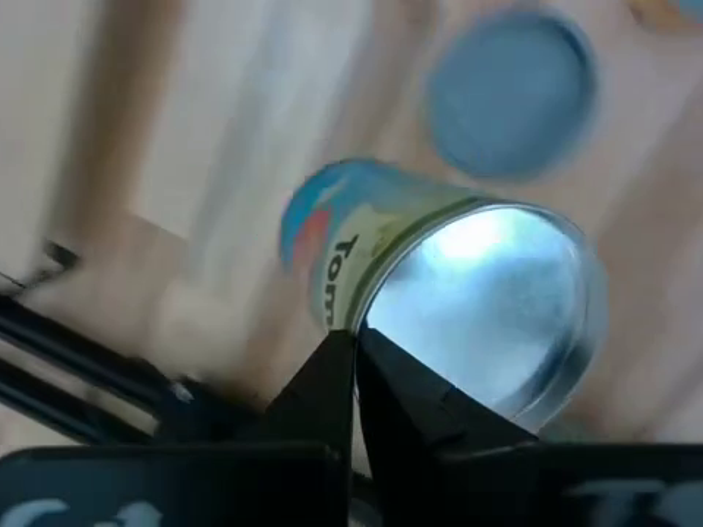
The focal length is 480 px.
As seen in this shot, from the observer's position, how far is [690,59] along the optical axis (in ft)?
0.834

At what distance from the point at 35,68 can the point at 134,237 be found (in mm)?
114

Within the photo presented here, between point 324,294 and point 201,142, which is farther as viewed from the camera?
point 201,142

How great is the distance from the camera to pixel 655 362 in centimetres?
30.3

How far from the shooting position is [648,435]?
31.8 centimetres

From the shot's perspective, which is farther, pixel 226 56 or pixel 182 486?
pixel 226 56

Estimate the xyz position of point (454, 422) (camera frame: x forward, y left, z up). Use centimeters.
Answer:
(6.5, -1.4, -2.1)

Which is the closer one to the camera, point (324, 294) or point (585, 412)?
point (324, 294)

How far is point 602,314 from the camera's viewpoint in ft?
0.407

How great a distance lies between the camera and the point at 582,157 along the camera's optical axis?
0.892 ft

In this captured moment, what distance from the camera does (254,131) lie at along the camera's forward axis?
0.282 metres

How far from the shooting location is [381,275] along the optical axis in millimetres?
103

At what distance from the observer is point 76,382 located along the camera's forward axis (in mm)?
337

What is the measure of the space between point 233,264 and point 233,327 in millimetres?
46

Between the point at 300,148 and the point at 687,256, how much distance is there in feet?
0.750

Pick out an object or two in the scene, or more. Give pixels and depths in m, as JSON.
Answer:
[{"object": "tomato can", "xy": [444, 293], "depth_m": 0.128}]

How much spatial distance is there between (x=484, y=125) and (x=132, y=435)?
0.317 meters

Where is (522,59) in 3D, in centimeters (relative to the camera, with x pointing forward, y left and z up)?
(19.0, -6.5, 7.9)
